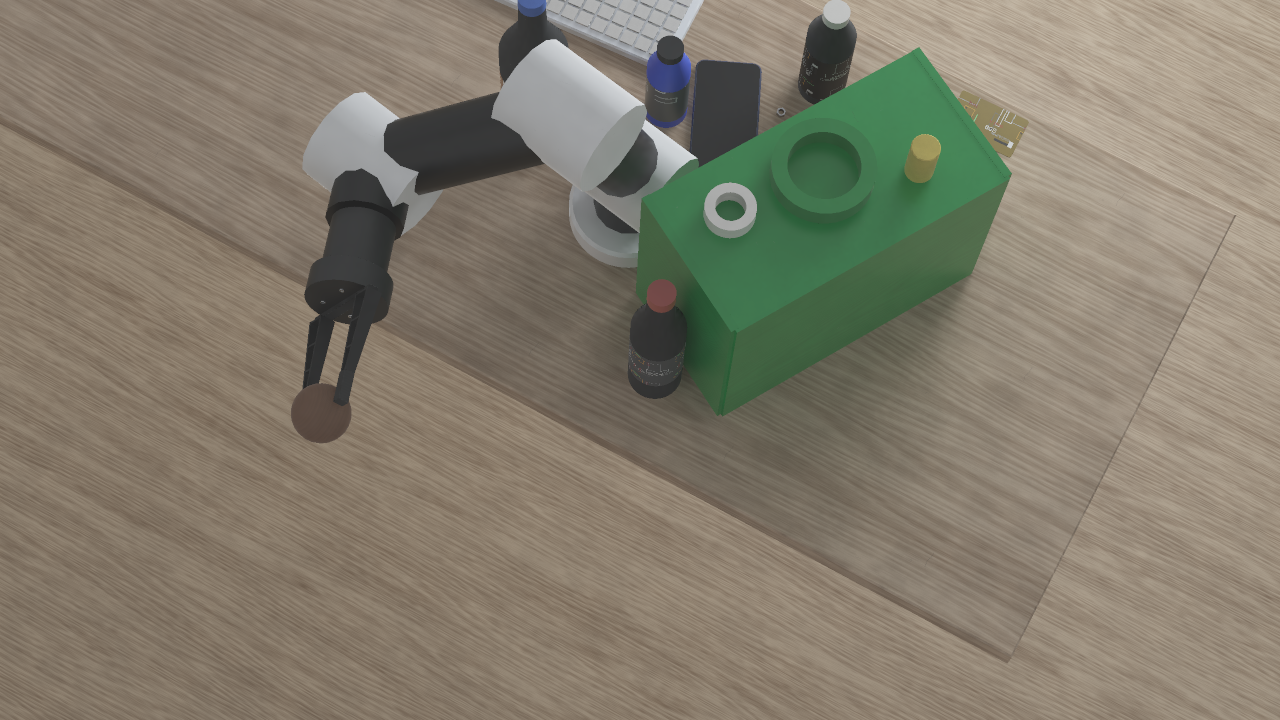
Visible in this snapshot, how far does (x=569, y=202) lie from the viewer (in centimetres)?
260.3

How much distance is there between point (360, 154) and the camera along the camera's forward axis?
2276 millimetres

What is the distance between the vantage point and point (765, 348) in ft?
7.932

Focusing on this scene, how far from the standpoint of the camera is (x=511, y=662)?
3177 millimetres

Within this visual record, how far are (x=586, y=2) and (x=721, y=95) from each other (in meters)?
0.195

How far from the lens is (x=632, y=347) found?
96.69 inches

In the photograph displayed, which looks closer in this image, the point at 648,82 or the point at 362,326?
the point at 362,326

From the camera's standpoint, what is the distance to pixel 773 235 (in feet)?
7.730

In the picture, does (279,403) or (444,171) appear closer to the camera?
(444,171)

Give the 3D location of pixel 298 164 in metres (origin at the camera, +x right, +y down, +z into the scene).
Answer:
(-0.390, -0.224, 2.646)

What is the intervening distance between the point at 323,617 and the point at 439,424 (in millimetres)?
321

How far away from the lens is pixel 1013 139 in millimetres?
2680

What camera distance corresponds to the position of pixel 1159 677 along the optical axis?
10.476 feet

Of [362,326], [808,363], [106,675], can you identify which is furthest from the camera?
[106,675]

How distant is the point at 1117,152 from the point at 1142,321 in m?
0.934

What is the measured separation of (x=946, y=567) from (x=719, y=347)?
14.11 inches

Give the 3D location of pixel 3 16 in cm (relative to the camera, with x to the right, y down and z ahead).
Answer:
(-74.4, -40.1, 270.5)
